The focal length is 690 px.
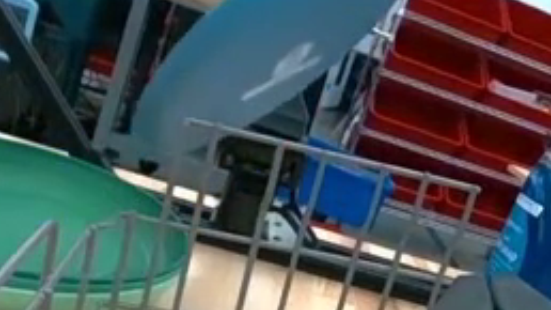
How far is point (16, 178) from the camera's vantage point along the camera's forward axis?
0.674 meters

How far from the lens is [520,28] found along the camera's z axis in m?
3.656

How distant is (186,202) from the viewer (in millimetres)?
844

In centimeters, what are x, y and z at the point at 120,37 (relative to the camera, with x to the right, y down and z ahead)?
(-60.7, -47.5, 300.8)

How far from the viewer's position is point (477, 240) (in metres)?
3.939

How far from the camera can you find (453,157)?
3865 millimetres

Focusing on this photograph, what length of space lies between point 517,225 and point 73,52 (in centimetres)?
226.6

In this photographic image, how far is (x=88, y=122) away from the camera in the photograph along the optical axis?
9.477ft

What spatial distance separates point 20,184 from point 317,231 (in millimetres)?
359

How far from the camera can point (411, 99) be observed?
3.878 meters

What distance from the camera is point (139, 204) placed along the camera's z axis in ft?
2.234

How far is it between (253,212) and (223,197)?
3.7cm

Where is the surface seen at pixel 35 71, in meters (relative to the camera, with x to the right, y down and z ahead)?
(-0.231, -0.081, 0.746)

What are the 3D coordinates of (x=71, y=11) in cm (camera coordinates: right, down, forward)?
(-69.8, -50.3, 264.6)

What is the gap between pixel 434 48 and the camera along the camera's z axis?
375.6 centimetres

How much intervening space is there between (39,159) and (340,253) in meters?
0.341
